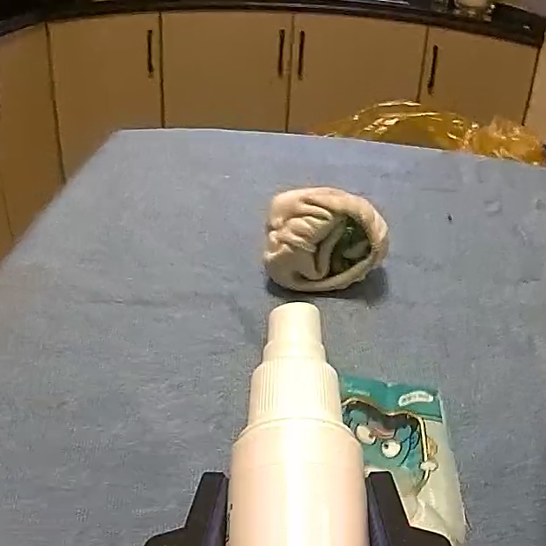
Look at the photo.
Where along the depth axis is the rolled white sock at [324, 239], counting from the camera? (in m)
0.270 m
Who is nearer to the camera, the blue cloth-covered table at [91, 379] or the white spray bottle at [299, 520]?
The white spray bottle
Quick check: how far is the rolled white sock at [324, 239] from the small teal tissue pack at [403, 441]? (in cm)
12.2 cm
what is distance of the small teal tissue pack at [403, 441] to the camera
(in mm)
189 mm
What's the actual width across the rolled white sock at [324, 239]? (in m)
0.062 m
